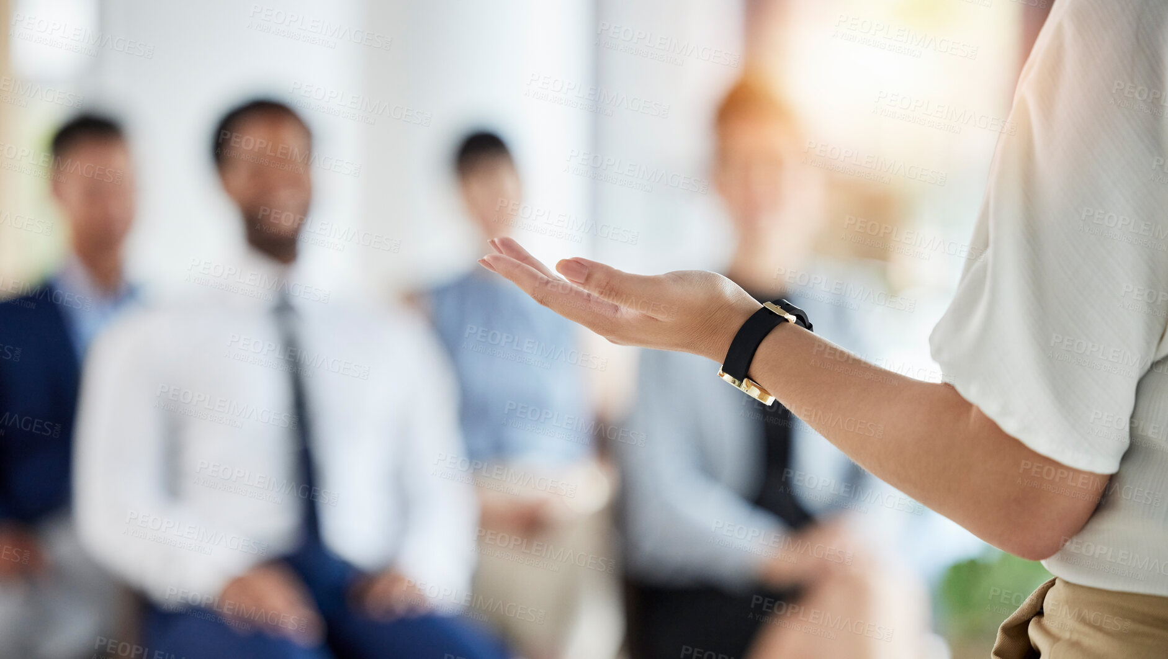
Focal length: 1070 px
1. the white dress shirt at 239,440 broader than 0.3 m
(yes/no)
Yes
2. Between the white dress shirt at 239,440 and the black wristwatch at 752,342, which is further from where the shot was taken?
The white dress shirt
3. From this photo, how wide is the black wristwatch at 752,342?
Around 0.044 m
